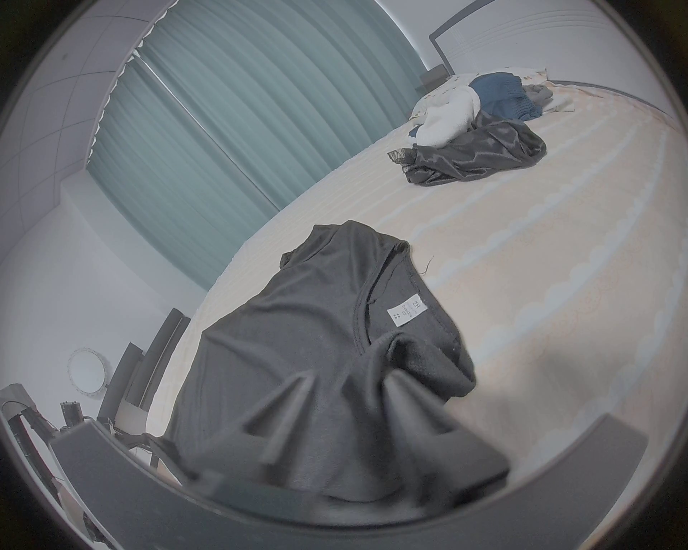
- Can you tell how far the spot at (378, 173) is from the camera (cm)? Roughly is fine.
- The camera sees the spot at (378, 173) at a depth of 48 cm.
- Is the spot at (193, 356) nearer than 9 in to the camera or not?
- no
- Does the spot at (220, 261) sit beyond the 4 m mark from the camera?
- no
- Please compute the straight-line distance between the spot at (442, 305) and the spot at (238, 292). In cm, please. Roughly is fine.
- The distance of the spot at (442, 305) from the spot at (238, 292) is about 58 cm.
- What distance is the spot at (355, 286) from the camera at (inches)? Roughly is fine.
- In camera coordinates, the spot at (355, 286) has a depth of 9 in.
